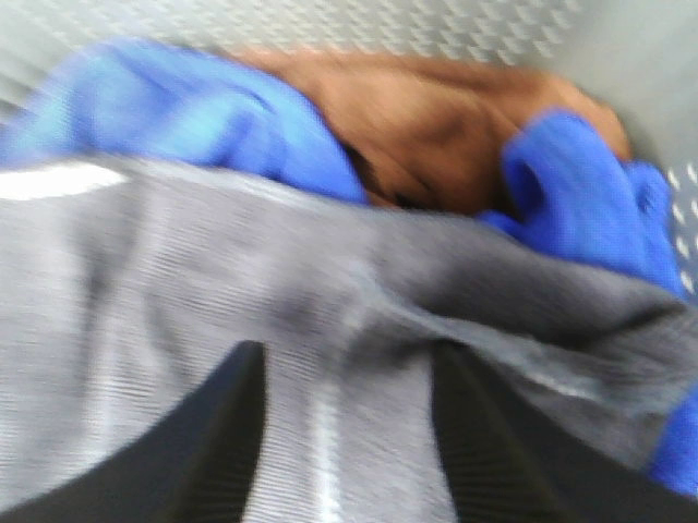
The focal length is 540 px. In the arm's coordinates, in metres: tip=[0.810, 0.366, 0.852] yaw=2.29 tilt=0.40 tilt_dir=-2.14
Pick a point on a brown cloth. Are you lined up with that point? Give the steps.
Brown cloth: pixel (422, 125)
Where the gripper would land: (357, 353)
Gap right in the picture ≈ 0.019 m
Gap up in the picture ≈ 0.074 m
Picture right, in the arm's axes = (cos(yaw), sin(yaw)) = (cos(2.29), sin(2.29)) = (-0.659, 0.752)
Picture up, in the arm's axes = (-sin(yaw), cos(yaw)) = (-0.752, -0.659)
Move = gap right × picture right + gap up × picture up = 0.019 × (-0.659, 0.752) + 0.074 × (-0.752, -0.659) = (-0.068, -0.034) m
Goal = tip + move = (0.810, 0.366) + (-0.068, -0.034) = (0.742, 0.332) m
Length of the move = √((-0.068)² + (-0.034)²) = 0.076 m
Lined up (within 0.02 m)? 0.076 ≥ 0.02, so no
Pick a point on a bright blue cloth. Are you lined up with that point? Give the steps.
Bright blue cloth: pixel (592, 209)
Where the gripper would land: (357, 353)
Gap right in the picture ≈ 0.067 m
Gap up in the picture ≈ 0.041 m
Picture right, in the arm's axes = (cos(yaw), sin(yaw)) = (cos(2.29), sin(2.29)) = (-0.659, 0.752)
Picture up, in the arm's axes = (-sin(yaw), cos(yaw)) = (-0.752, -0.659)
Move = gap right × picture right + gap up × picture up = 0.067 × (-0.659, 0.752) + 0.041 × (-0.752, -0.659) = (-0.075, 0.023) m
Goal = tip + move = (0.810, 0.366) + (-0.075, 0.023) = (0.735, 0.389) m
Length of the move = √((-0.075)² + 0.023²) = 0.078 m
Lined up (within 0.02 m)? 0.078 ≥ 0.02, so no
